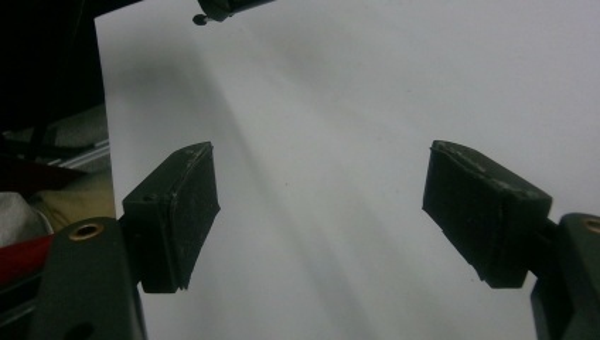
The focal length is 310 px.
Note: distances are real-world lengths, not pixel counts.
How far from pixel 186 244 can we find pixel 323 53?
28.4 cm

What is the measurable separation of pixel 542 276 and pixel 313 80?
0.836 feet

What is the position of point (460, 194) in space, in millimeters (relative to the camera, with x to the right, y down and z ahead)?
(45, 7, 85)

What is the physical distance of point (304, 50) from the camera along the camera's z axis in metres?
0.326

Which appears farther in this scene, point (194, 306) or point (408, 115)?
point (408, 115)

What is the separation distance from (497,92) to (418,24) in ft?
0.408

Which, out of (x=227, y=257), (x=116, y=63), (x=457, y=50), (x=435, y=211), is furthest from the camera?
(x=116, y=63)

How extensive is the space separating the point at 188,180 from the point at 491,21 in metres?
0.361

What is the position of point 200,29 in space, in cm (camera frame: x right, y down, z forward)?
(-12.4, -17.5, 38.2)

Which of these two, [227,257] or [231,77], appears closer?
[227,257]

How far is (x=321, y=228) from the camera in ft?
0.658

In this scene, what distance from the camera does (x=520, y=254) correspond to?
0.239 feet

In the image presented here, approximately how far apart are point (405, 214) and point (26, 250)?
244 millimetres

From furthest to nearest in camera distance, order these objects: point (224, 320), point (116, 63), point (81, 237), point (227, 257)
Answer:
point (116, 63) → point (227, 257) → point (224, 320) → point (81, 237)

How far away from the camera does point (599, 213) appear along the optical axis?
183mm

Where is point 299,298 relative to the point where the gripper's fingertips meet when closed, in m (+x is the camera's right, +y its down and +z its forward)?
(-0.009, 0.067, 0.064)

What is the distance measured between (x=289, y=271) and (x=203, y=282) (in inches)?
2.12

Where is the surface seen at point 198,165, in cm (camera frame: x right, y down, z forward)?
(-2.9, -0.1, 8.9)

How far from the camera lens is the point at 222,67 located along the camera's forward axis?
0.327 meters

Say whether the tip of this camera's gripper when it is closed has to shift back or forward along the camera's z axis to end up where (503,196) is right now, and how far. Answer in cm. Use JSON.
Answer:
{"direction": "back", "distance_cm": 4.1}

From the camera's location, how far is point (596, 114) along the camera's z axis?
22.7 cm

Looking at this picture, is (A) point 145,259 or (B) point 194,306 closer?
(A) point 145,259

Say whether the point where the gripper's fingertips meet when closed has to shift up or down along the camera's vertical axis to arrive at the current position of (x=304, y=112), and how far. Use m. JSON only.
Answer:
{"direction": "up", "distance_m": 0.056}

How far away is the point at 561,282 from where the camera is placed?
6.2cm

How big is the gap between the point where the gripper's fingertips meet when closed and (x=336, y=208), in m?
0.099

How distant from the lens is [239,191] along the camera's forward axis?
0.227 meters

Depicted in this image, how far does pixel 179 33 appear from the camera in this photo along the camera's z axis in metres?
0.382
